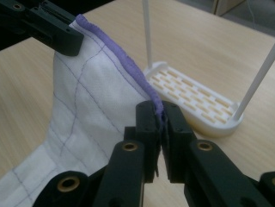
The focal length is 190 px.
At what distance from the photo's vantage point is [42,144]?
0.263m

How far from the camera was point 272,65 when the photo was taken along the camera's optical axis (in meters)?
0.337

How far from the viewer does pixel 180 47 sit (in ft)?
1.275

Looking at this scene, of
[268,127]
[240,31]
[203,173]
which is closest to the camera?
[203,173]

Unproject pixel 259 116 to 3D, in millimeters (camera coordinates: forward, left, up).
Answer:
(274, -180, -18)

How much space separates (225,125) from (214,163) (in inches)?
7.89

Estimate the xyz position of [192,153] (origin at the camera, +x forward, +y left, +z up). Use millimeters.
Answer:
(67, -19, -18)

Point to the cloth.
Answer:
(86, 107)

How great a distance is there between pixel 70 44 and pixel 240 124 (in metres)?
0.248

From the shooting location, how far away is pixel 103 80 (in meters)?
0.123

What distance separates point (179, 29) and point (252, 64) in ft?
0.583

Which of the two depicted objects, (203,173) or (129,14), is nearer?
(203,173)

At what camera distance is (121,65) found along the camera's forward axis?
11.8 cm

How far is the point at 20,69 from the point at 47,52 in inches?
2.62

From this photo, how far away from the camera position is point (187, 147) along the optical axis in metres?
0.071

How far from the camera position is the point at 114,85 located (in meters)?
0.116

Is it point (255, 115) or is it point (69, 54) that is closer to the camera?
point (69, 54)

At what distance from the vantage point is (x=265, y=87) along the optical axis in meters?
0.307
